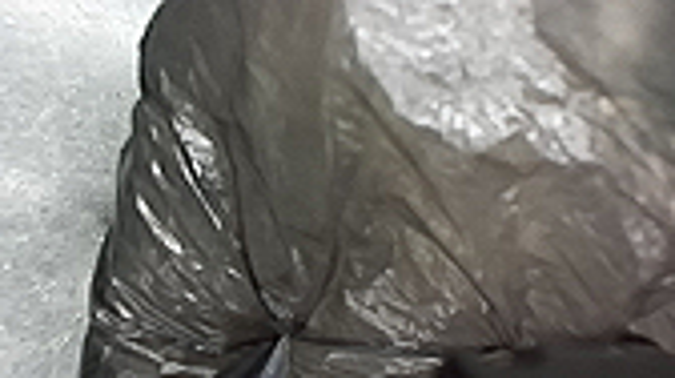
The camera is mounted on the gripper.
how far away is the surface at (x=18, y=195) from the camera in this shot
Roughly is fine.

about 0.20 metres

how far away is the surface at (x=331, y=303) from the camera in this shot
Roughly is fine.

about 0.12 metres

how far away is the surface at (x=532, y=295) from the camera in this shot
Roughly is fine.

about 0.12 metres

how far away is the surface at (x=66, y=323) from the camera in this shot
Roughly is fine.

about 0.20 metres

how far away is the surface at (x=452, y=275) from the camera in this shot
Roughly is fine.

about 0.12 metres

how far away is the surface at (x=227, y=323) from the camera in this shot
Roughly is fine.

about 0.13 metres

